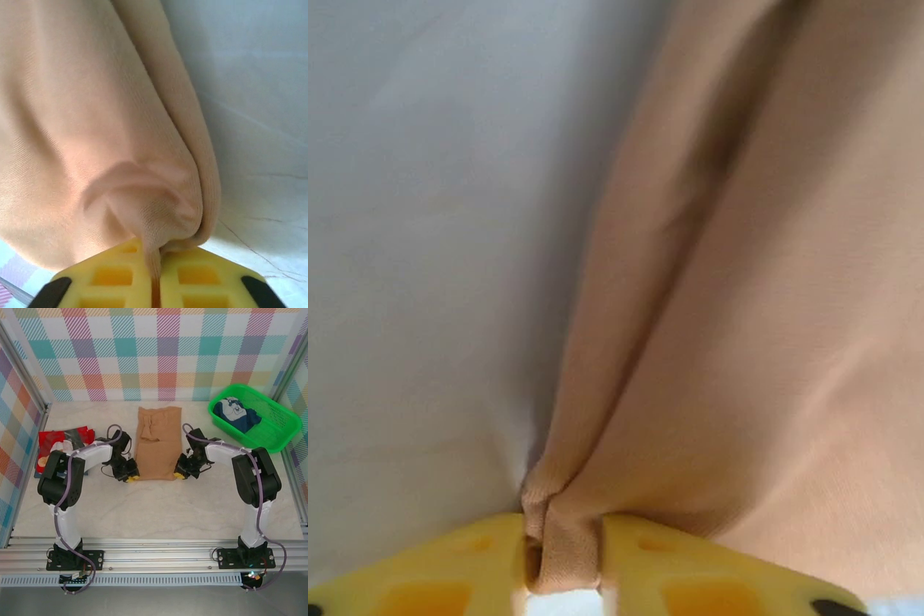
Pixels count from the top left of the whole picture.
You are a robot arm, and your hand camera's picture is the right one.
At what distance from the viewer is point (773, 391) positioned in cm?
8.7

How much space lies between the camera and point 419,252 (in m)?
0.060

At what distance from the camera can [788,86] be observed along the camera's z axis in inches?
2.71

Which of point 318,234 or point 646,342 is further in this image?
point 646,342

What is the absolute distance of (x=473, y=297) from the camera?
66 millimetres

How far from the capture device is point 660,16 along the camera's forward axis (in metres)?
0.059

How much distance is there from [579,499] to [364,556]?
0.032 metres

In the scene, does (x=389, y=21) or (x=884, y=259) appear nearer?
(x=389, y=21)

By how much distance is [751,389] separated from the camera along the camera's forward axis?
85 mm

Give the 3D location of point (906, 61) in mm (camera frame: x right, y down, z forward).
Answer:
(34, -29, 71)

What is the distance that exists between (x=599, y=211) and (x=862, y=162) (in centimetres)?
3.5

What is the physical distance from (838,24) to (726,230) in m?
0.025

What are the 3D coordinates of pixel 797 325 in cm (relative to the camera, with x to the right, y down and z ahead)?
(2.5, 0.3, 8.3)

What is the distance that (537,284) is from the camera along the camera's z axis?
69 mm

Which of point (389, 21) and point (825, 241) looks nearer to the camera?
point (389, 21)

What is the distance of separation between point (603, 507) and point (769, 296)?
1.54 inches

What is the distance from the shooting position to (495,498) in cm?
8.4
